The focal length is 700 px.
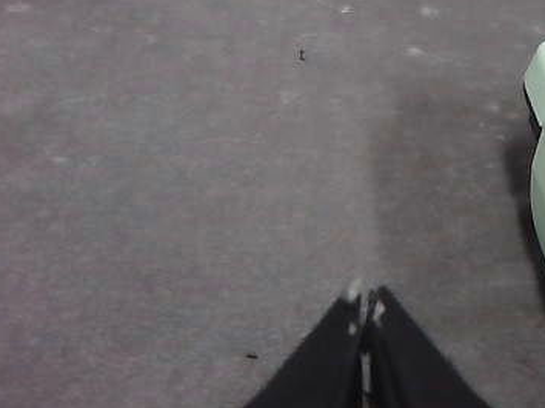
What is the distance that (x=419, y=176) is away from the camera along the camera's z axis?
0.344 m

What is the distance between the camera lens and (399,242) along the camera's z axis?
0.306 m

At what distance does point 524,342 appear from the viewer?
0.851 ft

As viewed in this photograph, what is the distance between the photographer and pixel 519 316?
0.883ft

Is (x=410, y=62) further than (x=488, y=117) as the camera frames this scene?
Yes

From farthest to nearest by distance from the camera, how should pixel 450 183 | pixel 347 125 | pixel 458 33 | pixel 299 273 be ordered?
pixel 458 33, pixel 347 125, pixel 450 183, pixel 299 273

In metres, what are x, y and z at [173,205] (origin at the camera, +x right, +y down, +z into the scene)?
(-0.045, 0.000, 0.333)

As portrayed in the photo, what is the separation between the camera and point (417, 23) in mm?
488

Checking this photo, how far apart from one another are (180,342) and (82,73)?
8.87 inches

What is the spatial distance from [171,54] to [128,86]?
0.151 ft

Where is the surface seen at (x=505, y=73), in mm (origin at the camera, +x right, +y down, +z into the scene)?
(147, -83, 425)

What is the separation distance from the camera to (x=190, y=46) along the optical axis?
463mm

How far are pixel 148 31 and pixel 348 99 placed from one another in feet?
0.518

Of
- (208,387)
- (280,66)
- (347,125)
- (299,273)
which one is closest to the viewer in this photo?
(208,387)

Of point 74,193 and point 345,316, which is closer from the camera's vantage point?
point 345,316

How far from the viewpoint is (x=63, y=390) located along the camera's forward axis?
10.14 inches

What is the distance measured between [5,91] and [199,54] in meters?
0.113

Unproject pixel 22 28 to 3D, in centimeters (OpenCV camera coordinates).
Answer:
(-16.6, -11.8, 48.7)

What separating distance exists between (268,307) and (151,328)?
0.044 m

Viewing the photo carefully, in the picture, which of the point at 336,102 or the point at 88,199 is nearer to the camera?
the point at 88,199

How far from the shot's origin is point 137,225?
0.323m

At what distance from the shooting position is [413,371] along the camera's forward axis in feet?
0.295

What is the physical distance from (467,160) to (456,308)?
0.105m
